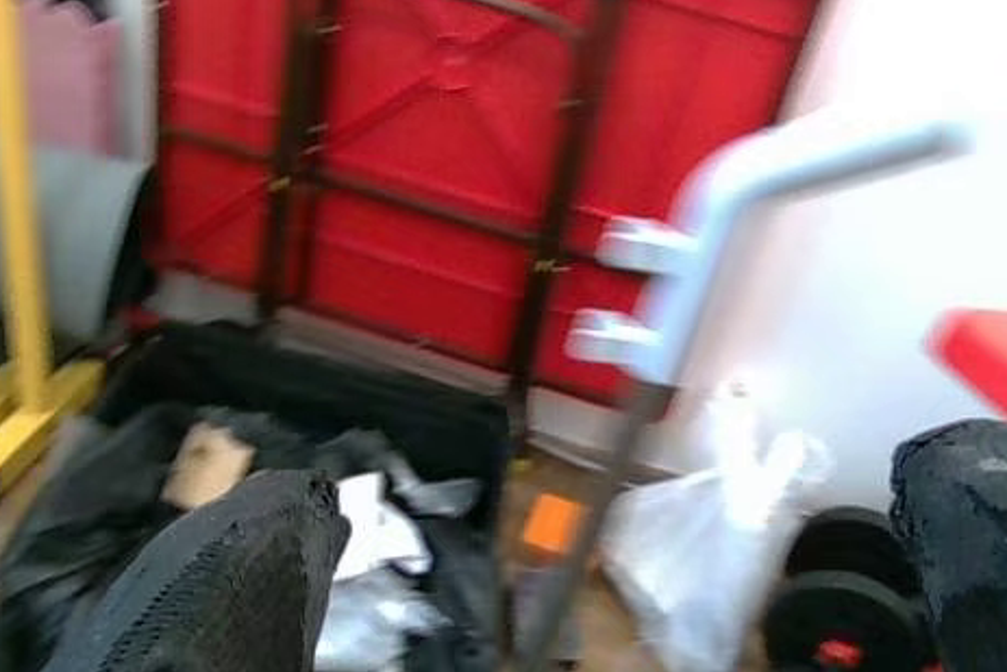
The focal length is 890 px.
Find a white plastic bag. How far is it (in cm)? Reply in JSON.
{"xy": [694, 546], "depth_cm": 122.2}
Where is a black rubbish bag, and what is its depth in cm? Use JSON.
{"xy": [333, 429], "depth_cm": 111.6}
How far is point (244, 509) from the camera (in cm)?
8.7
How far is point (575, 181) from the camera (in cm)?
117.5
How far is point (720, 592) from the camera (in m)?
1.17
